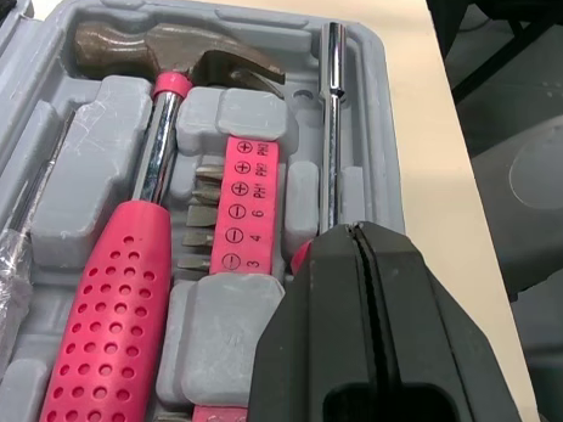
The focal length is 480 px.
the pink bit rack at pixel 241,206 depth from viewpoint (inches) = 5.3
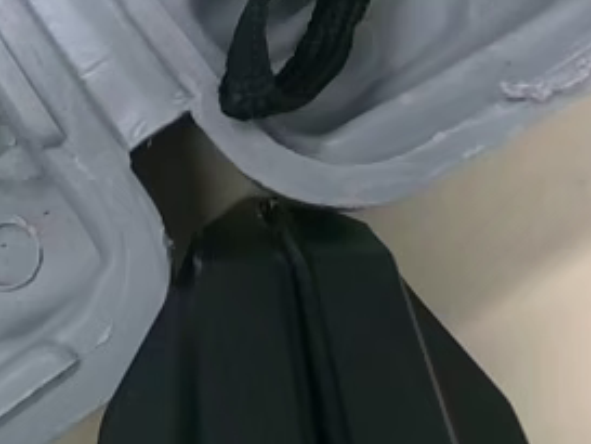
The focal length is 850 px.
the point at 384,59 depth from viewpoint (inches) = 3.8
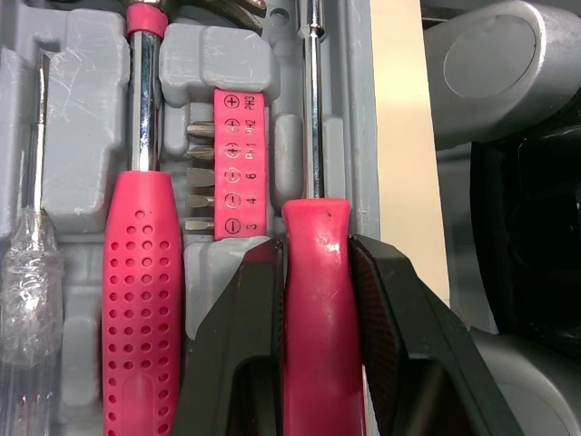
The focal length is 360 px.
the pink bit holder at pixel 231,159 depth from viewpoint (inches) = 4.5
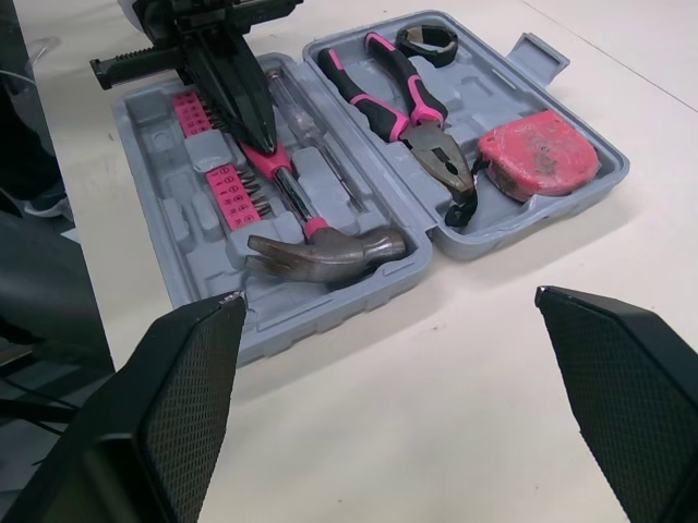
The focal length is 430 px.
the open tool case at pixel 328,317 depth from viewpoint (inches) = 7.6
